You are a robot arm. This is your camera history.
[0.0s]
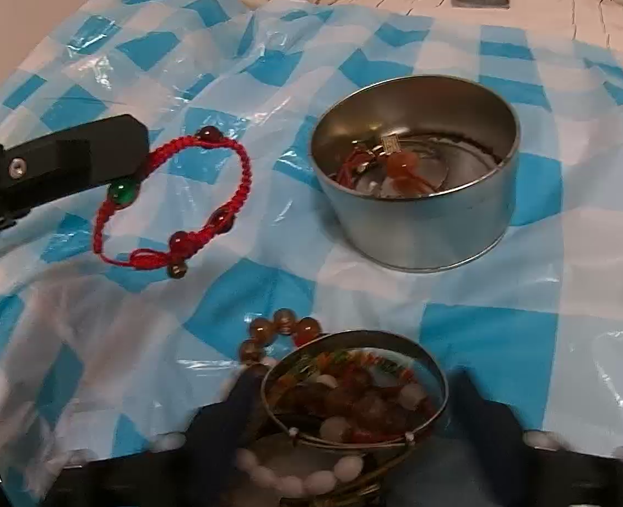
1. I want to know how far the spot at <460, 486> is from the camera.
0.086 m
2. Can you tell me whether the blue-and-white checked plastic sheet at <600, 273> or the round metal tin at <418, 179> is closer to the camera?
the blue-and-white checked plastic sheet
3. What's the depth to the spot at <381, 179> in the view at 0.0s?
0.185 m
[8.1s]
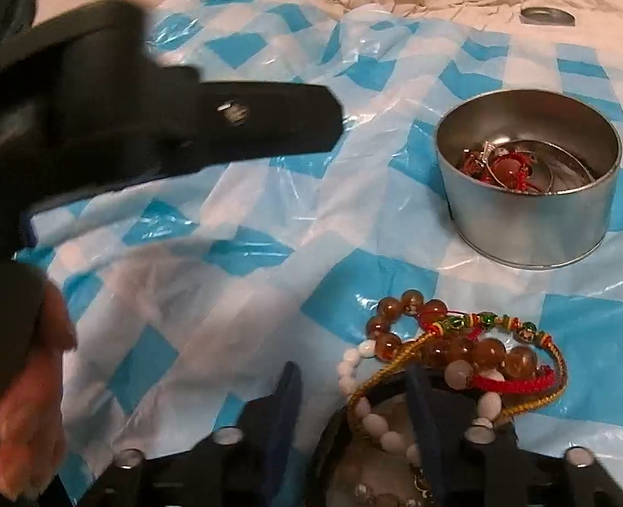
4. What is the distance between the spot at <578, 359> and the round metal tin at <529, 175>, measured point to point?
0.104 m
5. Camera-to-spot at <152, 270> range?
0.224 m
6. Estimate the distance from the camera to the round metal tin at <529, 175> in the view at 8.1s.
0.156 m
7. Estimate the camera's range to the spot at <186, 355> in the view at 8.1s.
0.160 m
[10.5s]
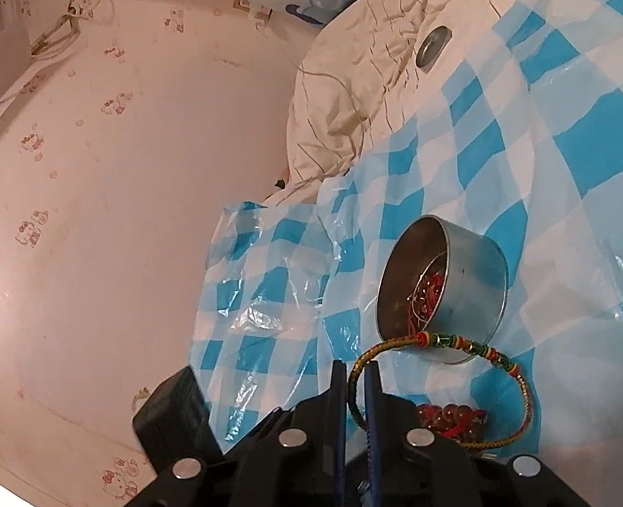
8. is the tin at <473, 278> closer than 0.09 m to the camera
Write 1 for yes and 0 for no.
0
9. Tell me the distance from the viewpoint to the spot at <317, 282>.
0.514 m
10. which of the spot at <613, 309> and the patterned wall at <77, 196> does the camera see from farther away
the patterned wall at <77, 196>
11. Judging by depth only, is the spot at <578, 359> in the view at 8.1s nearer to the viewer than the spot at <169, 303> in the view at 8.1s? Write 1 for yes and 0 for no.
1
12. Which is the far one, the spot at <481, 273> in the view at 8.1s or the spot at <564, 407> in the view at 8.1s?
the spot at <481, 273> in the view at 8.1s
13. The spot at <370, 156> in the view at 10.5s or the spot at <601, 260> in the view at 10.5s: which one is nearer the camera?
the spot at <601, 260> in the view at 10.5s
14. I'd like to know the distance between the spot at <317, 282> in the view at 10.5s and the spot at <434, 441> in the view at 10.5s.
0.443 m
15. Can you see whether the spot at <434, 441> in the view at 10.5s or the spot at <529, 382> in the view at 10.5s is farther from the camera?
the spot at <529, 382> in the view at 10.5s
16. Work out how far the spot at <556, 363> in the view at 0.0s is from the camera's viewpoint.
0.095 m
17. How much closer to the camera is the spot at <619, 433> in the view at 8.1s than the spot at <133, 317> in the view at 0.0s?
0.100 m
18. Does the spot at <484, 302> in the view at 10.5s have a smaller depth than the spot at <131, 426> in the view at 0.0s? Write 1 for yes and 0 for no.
0
